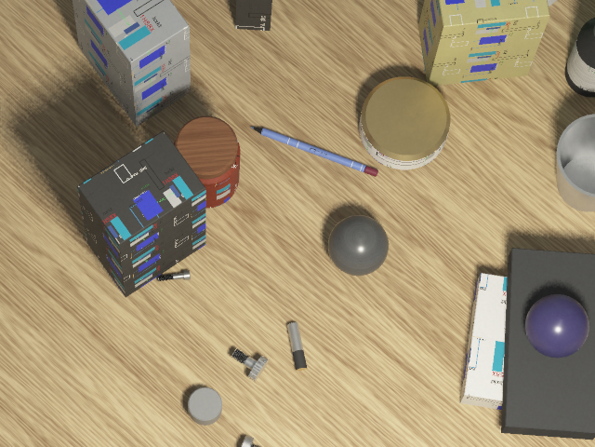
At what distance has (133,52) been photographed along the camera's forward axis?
1.927 m

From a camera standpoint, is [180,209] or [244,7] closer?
[180,209]

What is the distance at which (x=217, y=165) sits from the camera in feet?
6.464

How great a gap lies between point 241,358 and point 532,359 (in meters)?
0.266

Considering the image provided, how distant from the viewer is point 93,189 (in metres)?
1.883

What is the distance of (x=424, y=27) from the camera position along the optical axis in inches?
81.97

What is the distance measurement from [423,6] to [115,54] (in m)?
0.310

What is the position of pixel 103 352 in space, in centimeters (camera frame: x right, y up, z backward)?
(-17.9, -11.9, -201.3)

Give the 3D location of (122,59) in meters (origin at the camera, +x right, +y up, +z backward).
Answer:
(-0.157, 0.147, -1.948)

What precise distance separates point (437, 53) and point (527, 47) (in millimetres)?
87

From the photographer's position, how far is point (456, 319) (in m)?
2.036

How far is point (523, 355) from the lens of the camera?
196.0 centimetres

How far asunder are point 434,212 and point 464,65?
0.466 ft

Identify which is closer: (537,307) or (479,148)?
(537,307)

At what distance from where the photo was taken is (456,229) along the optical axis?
2.063 metres

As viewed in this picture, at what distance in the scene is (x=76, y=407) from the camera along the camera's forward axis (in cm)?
199.6
